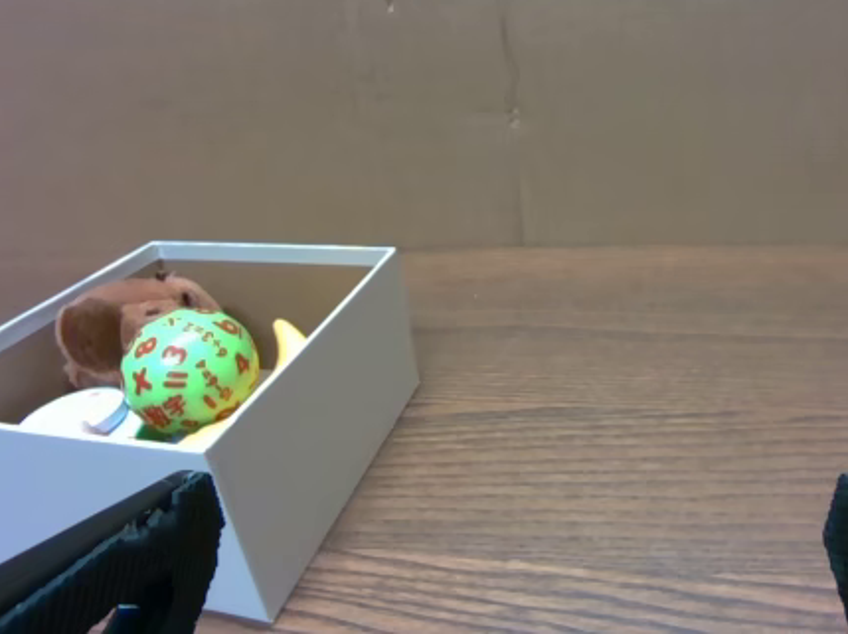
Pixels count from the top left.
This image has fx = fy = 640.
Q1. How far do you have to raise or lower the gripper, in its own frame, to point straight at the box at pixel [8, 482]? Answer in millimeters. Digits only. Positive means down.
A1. 124

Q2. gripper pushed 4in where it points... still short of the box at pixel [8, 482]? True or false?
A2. True

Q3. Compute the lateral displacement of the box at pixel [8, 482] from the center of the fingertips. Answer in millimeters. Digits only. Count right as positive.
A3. -219

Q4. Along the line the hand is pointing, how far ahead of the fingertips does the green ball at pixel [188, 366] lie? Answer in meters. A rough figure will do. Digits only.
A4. 0.19

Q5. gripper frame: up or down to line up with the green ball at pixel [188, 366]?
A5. down

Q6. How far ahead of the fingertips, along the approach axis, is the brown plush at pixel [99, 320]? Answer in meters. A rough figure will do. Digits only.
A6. 0.24

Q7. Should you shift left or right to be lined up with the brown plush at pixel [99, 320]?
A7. left

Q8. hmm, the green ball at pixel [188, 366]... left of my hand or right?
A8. left

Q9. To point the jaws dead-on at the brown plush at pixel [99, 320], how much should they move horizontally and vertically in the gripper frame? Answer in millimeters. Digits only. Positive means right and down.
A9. [-231, 98]

